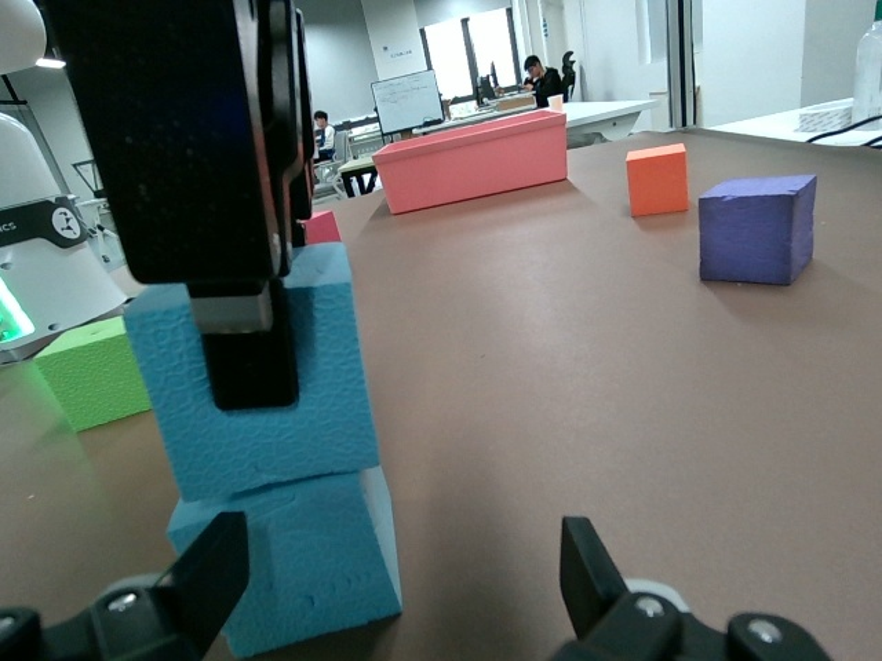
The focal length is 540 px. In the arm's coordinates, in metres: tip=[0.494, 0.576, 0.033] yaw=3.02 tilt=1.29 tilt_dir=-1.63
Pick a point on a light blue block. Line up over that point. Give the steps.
Light blue block: at (320, 533)
Spot straight below the gripper: (409, 526)
Offset right in the picture ≈ -0.028 m
Offset up in the picture ≈ 0.002 m
Picture right, in the arm's axes = (cos(yaw), sin(yaw)) = (cos(3.02), sin(3.02)) = (-0.993, 0.121)
Picture up, in the arm's axes = (-sin(yaw), cos(yaw)) = (-0.121, -0.993)
Move = offset right × picture right + offset up × picture up = -0.028 × (-0.993, 0.121) + 0.002 × (-0.121, -0.993) = (0.028, -0.005) m
Target = tip + move = (0.494, 0.576) + (0.028, -0.005) = (0.522, 0.571) m
Length of the move = √(0.028² + (-0.005)²) = 0.028 m
Lined up before moving (within 0.02 m)? 0.028 ≥ 0.02, so no
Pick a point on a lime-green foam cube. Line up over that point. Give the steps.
Lime-green foam cube: at (90, 368)
Spot straight below the gripper: (409, 526)
Offset right in the picture ≈ -0.233 m
Offset up in the picture ≈ 0.199 m
Picture right, in the arm's axes = (cos(yaw), sin(yaw)) = (cos(3.02), sin(3.02)) = (-0.993, 0.121)
Picture up, in the arm's axes = (-sin(yaw), cos(yaw)) = (-0.121, -0.993)
Move = offset right × picture right + offset up × picture up = -0.233 × (-0.993, 0.121) + 0.199 × (-0.121, -0.993) = (0.207, -0.226) m
Target = tip + move = (0.494, 0.576) + (0.207, -0.226) = (0.701, 0.350) m
Length of the move = √(0.207² + (-0.226)²) = 0.306 m
Lined up before moving (within 0.02 m)? 0.306 ≥ 0.02, so no
